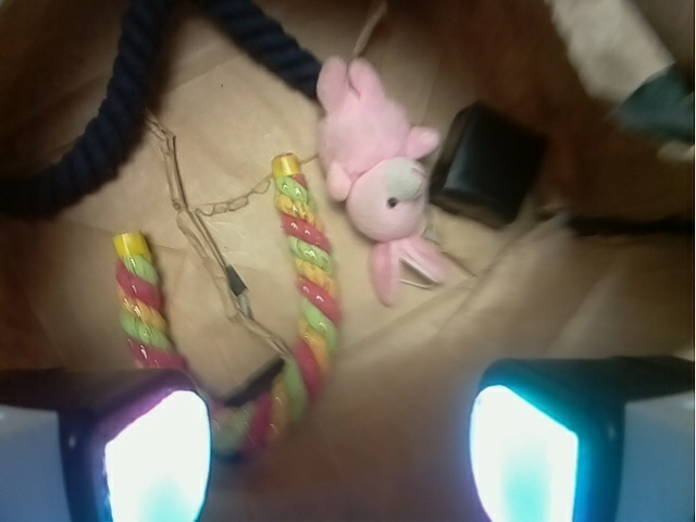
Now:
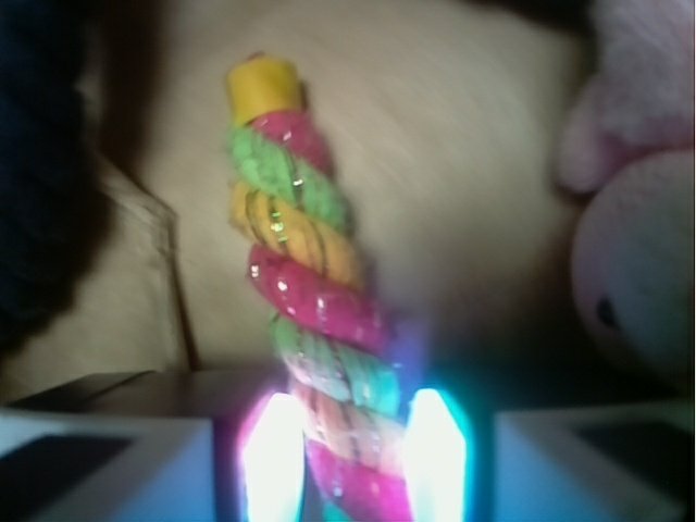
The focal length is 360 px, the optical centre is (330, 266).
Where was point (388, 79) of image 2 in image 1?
[262, 93]
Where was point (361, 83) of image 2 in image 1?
[253, 93]
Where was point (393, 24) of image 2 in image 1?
[264, 74]
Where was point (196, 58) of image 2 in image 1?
[187, 76]
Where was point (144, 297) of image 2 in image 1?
[159, 171]
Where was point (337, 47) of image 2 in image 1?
[244, 80]
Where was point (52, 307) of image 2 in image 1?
[104, 179]
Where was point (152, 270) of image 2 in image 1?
[164, 159]
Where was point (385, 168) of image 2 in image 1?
[262, 122]
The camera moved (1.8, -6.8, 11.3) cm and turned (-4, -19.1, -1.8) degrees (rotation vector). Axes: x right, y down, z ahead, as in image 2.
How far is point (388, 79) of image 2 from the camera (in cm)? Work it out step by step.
Match in image 1: (262, 93)
Lens distortion: small
Without the rotation = (262, 93) rotated by (4, 19.1, 1.8) degrees = (389, 61)
Disparity in y = 61 − 79 = -18 px
Pixels from centre = 61 − 266 = -205 px
Depth = (focal length × move down − pixels from centre × move ahead) ÷ disparity = (360 × (-6.8) − (-205) × 11.3) ÷ (-18) = (-2448 − (-2316.5)) ÷ (-18) = -131.5 ÷ (-18) = 7.3 cm
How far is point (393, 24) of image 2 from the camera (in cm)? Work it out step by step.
Match in image 1: (264, 74)
Lens distortion: too large to triangulate
Depth by eye ≈ 6.2 cm
